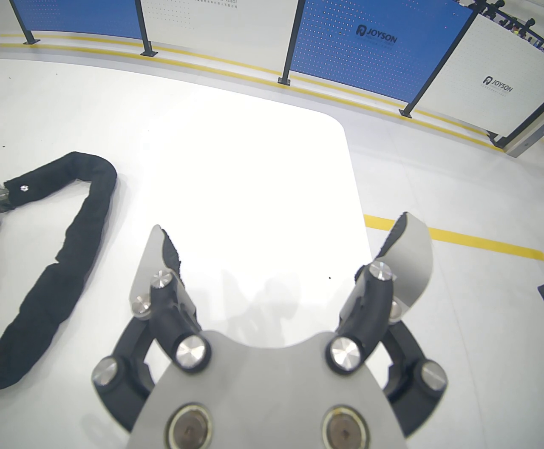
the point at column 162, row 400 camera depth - 2 in.
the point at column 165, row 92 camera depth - 14 in.
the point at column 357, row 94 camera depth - 91 in.
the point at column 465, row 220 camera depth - 57 in.
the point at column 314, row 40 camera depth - 75 in.
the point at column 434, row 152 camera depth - 75 in.
